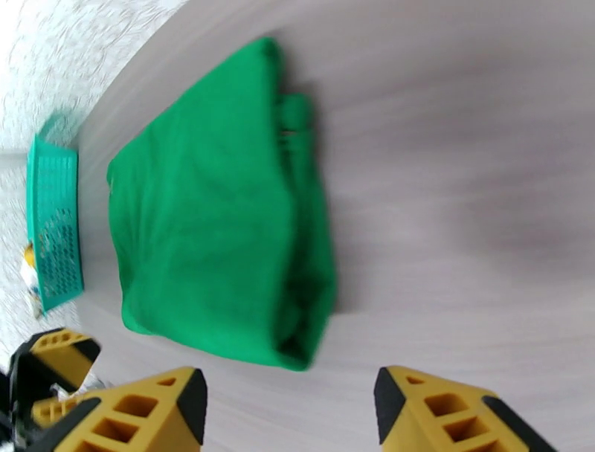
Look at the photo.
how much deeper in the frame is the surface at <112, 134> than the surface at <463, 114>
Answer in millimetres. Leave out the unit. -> 229
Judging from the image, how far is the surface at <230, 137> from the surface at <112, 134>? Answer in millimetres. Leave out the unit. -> 278
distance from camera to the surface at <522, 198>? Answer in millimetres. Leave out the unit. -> 107
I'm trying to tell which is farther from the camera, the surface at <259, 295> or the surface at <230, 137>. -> surface at <230, 137>
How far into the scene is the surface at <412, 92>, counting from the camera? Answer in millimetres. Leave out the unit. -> 133
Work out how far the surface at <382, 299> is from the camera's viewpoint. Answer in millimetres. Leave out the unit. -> 151
